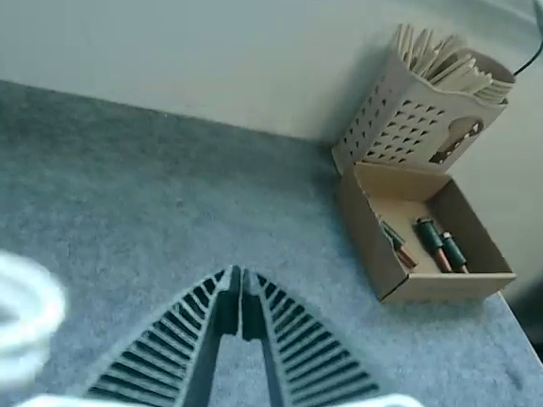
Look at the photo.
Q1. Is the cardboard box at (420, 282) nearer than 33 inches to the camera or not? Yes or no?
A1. yes

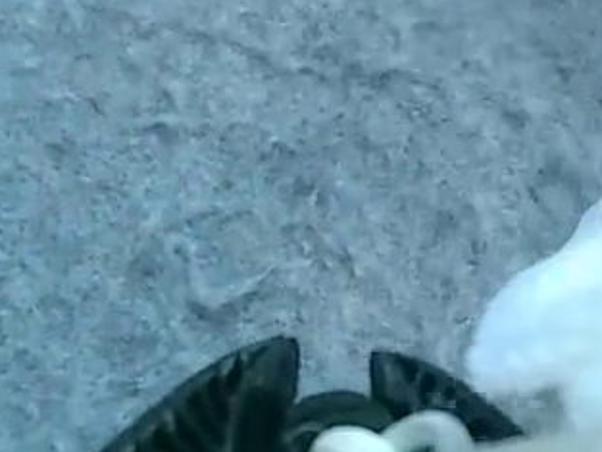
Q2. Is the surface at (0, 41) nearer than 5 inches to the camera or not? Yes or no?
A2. no

